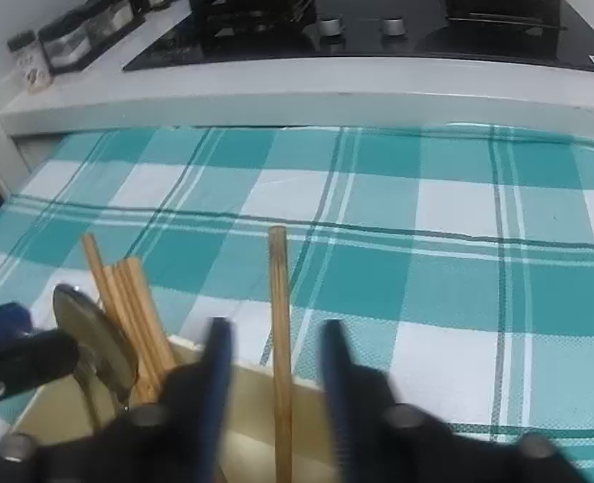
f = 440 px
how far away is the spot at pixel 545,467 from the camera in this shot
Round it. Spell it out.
seven centimetres
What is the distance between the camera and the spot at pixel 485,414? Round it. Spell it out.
twenty-six centimetres
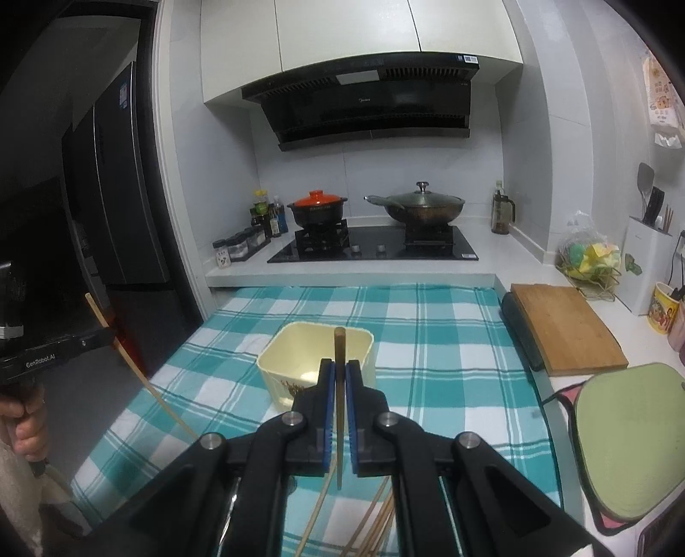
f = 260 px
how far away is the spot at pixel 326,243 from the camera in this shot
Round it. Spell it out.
one hundred three centimetres
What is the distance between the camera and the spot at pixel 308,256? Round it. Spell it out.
ninety-five centimetres
